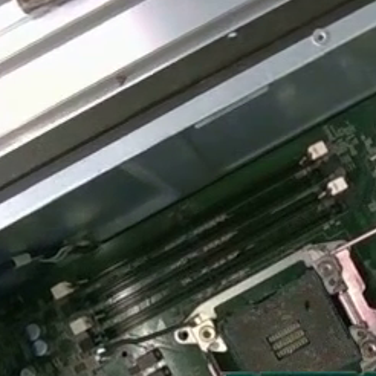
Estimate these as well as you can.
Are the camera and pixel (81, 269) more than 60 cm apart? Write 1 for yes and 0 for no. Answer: 0
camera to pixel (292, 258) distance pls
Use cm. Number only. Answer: 31.1
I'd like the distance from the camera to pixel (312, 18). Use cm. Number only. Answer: 17.4
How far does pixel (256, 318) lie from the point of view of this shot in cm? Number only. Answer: 30.8
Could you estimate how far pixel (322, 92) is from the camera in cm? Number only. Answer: 26.6
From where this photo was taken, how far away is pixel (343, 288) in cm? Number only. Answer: 30.1
